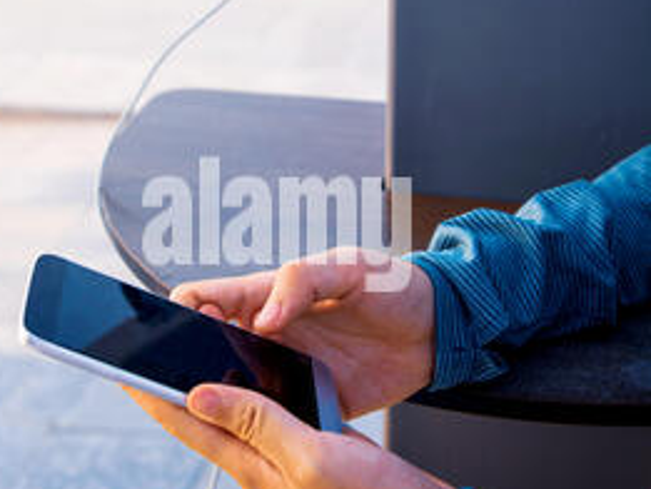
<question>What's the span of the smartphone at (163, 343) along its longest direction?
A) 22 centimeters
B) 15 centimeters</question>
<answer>B</answer>
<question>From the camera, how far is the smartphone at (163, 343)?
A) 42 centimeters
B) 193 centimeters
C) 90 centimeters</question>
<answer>C</answer>
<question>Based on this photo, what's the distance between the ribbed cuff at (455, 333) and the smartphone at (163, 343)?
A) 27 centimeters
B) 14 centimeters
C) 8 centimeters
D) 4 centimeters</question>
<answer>B</answer>
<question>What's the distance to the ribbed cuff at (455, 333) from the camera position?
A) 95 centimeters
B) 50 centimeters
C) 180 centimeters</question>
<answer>A</answer>
